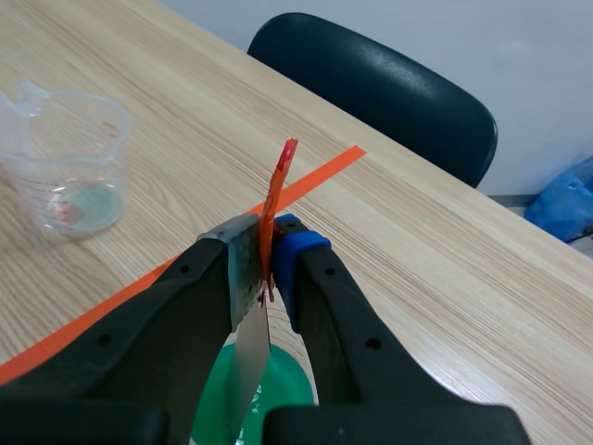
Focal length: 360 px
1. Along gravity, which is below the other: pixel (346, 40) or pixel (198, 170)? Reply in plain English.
It's pixel (198, 170).
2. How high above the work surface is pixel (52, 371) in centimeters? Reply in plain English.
It's 19.6 cm up.
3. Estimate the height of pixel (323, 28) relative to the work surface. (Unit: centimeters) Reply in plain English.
It's 6.8 cm up.
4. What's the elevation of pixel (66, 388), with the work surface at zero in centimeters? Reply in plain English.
It's 19.8 cm up.
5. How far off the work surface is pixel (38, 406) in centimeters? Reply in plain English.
It's 20.7 cm up.
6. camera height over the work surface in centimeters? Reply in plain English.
The camera is at 26.1 cm.
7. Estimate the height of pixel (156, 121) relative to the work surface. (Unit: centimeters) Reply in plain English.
Its height is 0.0 cm.
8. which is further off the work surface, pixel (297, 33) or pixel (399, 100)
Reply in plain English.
Pixel (297, 33) is higher.
